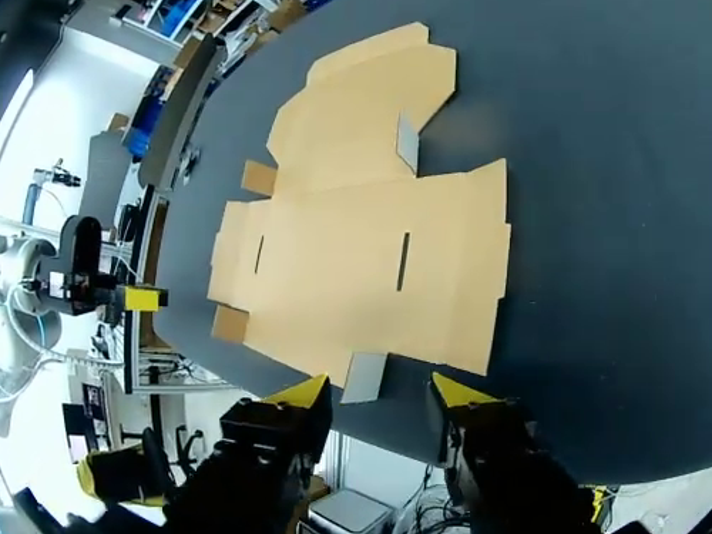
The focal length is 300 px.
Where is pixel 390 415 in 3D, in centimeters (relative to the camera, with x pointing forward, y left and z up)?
(20.5, -2.5, -11.1)

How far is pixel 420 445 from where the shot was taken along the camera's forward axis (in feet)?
0.606

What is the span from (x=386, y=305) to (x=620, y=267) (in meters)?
0.169

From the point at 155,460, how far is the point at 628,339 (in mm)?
2564

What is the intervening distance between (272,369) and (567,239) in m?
0.290

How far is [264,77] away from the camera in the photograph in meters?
0.487

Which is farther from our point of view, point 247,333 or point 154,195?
point 154,195

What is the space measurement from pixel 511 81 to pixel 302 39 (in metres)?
0.438

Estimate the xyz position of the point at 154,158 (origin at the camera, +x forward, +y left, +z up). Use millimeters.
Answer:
(1397, 1203, 635)

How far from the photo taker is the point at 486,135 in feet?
0.654

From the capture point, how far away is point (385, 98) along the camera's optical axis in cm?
27.1

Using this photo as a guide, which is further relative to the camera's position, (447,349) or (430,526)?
(430,526)

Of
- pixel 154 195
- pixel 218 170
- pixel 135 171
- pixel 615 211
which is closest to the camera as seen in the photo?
pixel 615 211

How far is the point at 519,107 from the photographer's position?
0.185 m

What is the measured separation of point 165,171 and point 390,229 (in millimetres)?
1844

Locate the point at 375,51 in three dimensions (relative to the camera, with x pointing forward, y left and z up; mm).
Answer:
(299, -17, 263)

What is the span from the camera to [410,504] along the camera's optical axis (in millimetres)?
759

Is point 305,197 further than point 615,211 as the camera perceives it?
Yes

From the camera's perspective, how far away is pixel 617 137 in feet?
0.439

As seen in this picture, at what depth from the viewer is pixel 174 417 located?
7.602 ft

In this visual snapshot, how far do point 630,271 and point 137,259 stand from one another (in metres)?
1.509

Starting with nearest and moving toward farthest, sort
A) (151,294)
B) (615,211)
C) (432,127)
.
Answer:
(615,211) → (432,127) → (151,294)

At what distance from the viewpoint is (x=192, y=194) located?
55.9cm
